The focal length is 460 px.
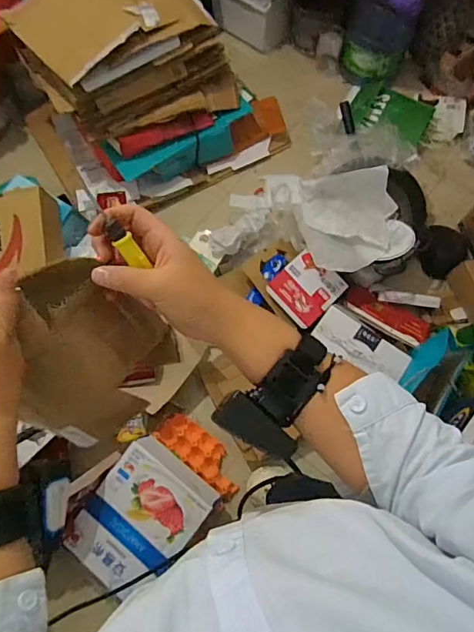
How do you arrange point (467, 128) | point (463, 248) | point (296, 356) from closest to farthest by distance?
point (296, 356)
point (463, 248)
point (467, 128)

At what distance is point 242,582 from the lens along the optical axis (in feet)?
0.835

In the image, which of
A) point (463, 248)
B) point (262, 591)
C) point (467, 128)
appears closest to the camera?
point (262, 591)

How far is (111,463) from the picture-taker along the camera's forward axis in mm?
1148

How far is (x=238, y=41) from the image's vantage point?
5.741 ft

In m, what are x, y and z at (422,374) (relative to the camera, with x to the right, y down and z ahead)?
(0.468, 0.146, 1.119)

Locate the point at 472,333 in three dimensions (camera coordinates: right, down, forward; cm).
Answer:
(65.2, 4.8, 121.2)

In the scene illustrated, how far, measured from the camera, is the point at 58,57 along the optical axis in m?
1.247

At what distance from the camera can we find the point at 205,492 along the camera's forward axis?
1108mm

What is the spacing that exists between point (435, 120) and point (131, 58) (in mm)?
1077

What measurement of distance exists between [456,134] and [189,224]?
39.38 inches

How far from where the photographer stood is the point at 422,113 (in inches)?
60.92

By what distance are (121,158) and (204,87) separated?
333mm

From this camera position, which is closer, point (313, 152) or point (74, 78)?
point (74, 78)

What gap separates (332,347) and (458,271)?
476mm

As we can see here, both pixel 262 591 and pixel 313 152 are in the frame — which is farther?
pixel 313 152

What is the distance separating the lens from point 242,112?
1.516 metres

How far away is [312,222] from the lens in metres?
1.332

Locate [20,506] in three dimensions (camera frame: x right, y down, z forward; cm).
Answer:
(-15.7, 14.0, 35.5)

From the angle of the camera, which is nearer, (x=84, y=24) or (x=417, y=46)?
(x=84, y=24)

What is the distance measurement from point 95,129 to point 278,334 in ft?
3.994

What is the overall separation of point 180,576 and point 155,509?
0.900 meters

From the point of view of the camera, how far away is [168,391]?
1268 millimetres
